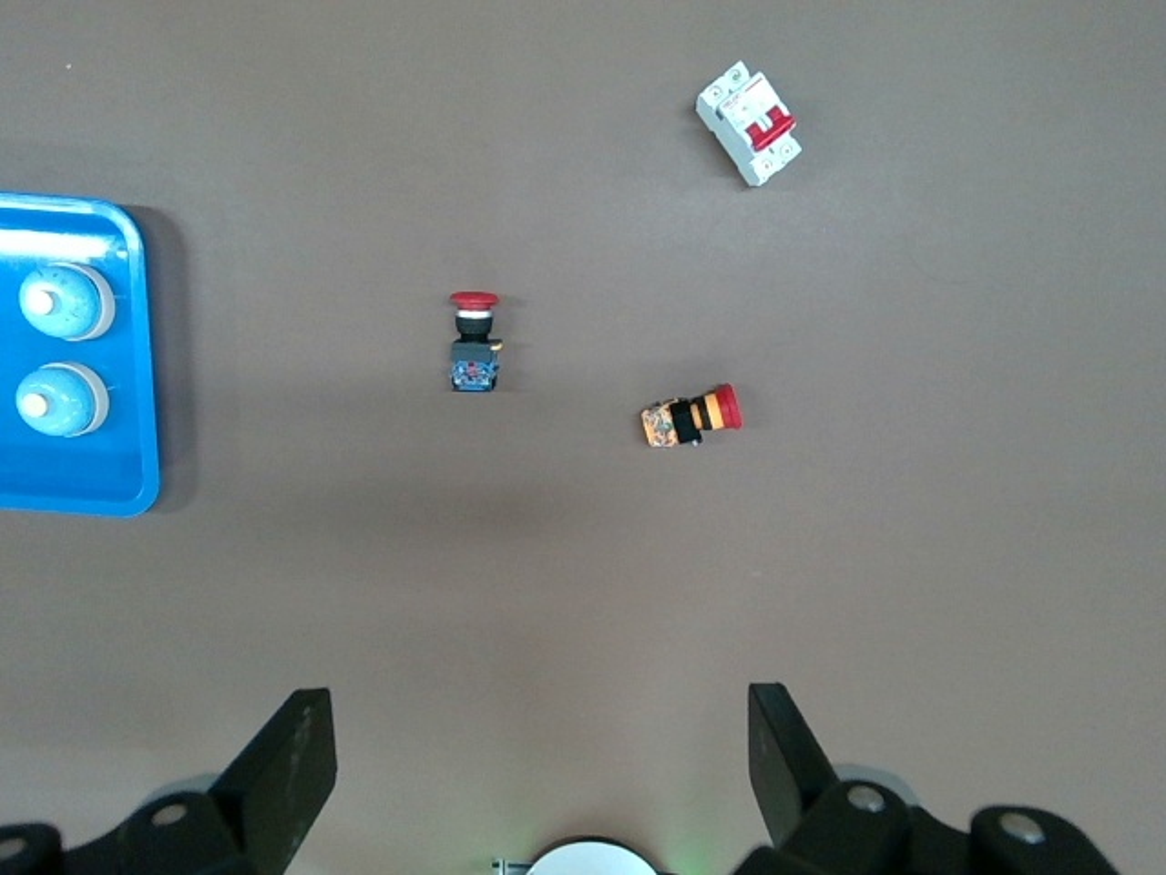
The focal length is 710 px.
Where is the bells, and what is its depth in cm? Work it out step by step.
Position in the image: (64, 301)
Edges: (67, 265), (67, 339)
Size in pixels = 339 - 265 = 74 px
Real size: about 6.0 cm
Distance = focal length * real size / size in pixels = 710 * 6.0 / 74 = 57.6 cm
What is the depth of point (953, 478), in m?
0.596
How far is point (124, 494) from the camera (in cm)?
61.1
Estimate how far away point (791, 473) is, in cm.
60.1
